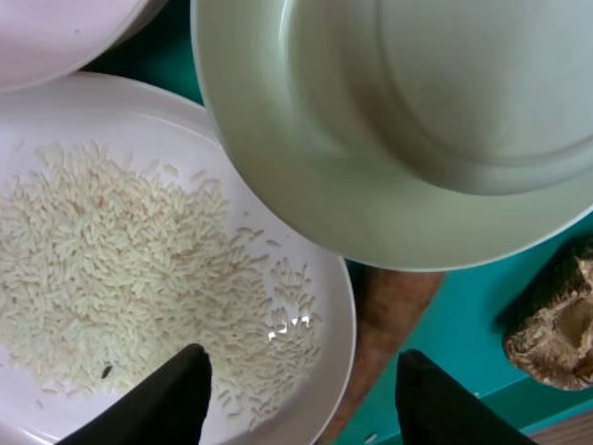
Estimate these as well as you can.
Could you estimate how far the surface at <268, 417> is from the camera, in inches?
approximately 7.2 inches

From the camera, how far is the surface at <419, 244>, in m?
approximately 0.113 meters

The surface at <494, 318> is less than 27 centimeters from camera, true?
yes

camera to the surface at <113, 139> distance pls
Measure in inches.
approximately 5.7 inches

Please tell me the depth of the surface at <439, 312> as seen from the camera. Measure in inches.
approximately 6.7 inches

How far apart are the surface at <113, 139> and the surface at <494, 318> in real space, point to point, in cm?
approximately 17.0 centimeters

